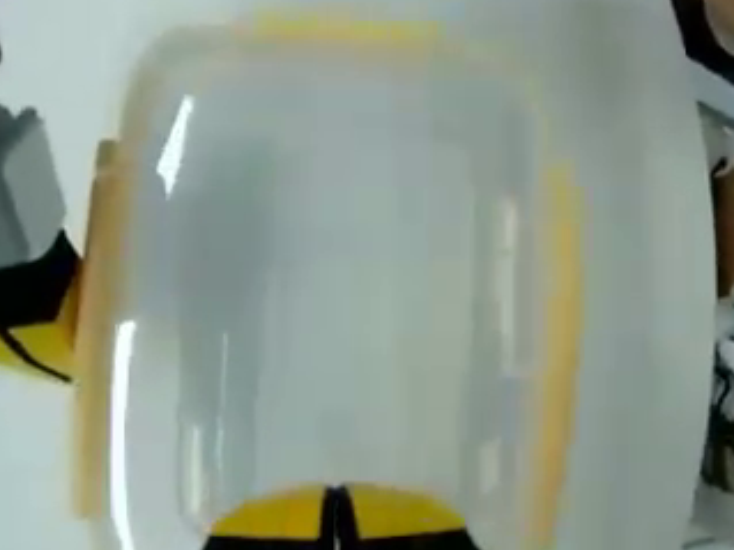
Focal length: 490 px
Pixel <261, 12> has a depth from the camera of 21.4 cm.
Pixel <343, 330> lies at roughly 20.3 cm from the camera.
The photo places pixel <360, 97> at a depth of 21.3 cm.
